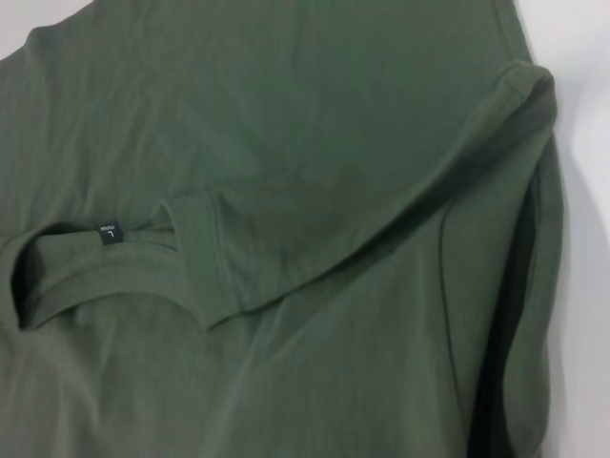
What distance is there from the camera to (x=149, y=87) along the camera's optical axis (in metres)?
0.42

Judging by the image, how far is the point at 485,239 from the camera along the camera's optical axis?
0.24m

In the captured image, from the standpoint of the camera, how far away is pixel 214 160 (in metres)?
0.35

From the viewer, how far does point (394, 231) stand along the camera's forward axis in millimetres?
266

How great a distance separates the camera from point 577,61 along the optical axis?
25.3 cm

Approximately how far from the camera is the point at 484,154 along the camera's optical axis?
256mm

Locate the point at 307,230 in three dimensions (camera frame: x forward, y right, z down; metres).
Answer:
(0.294, -0.002, 0.000)

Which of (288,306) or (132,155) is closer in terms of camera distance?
(288,306)

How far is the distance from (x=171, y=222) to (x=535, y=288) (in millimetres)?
212

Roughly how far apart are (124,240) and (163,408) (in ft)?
0.38

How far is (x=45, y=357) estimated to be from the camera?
1.174 ft

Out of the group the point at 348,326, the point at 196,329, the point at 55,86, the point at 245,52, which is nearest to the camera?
the point at 348,326

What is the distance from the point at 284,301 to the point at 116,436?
0.384ft

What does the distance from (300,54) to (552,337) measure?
219 millimetres

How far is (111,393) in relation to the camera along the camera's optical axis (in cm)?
31.9

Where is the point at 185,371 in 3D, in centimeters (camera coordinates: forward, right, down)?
(29.9, -6.5, 7.3)

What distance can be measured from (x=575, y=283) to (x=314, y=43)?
0.21 metres

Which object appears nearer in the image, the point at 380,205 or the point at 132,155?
the point at 380,205

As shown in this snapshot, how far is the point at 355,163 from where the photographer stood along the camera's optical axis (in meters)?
0.29

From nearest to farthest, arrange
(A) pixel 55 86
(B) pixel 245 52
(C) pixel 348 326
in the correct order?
(C) pixel 348 326 → (B) pixel 245 52 → (A) pixel 55 86

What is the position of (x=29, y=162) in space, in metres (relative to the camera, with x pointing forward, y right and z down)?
(0.466, -0.225, -0.054)

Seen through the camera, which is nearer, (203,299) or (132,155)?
(203,299)

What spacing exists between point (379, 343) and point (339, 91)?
0.487 feet
